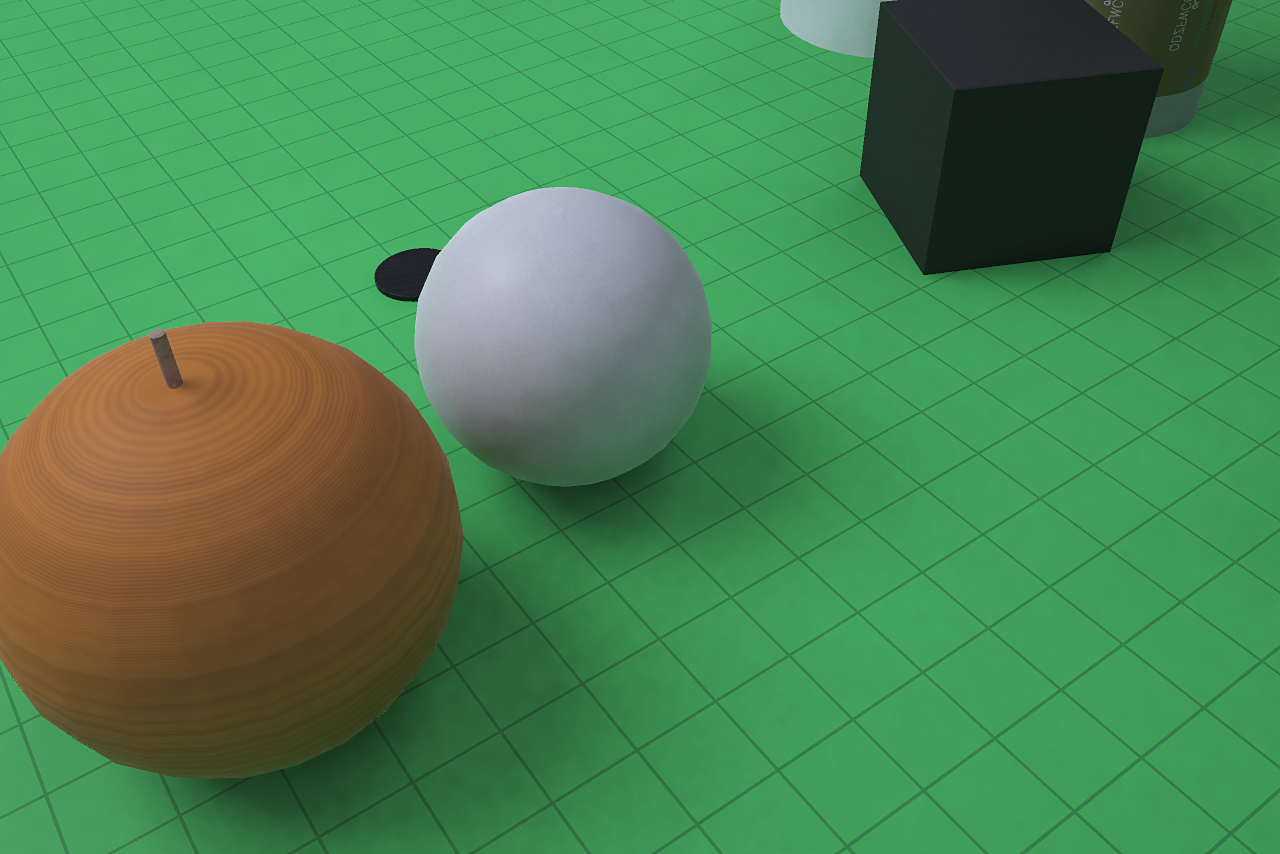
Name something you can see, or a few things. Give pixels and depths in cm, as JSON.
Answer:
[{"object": "ball", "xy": [563, 336], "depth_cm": 23.4}, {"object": "cube", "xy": [1003, 129], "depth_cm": 31.3}]

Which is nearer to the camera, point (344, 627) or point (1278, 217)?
point (344, 627)

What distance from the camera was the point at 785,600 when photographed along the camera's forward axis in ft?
0.827

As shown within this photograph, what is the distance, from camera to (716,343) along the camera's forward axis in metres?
0.319

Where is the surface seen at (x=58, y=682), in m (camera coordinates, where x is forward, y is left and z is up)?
(0.182, 0.089, -0.039)

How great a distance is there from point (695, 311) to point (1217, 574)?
12.6 centimetres

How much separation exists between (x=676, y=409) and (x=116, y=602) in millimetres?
119

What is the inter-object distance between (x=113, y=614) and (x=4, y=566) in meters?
0.022

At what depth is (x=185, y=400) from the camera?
18.7cm

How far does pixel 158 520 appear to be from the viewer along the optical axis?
0.577 ft

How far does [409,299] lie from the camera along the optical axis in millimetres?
335

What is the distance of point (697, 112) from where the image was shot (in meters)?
0.418

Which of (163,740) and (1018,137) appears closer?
(163,740)

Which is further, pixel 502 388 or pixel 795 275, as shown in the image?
pixel 795 275

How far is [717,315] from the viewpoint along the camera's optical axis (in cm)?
32.8

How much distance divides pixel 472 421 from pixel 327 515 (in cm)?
6.5

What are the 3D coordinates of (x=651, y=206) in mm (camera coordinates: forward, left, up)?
(372, -4, 69)

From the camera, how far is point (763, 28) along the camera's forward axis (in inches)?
18.49
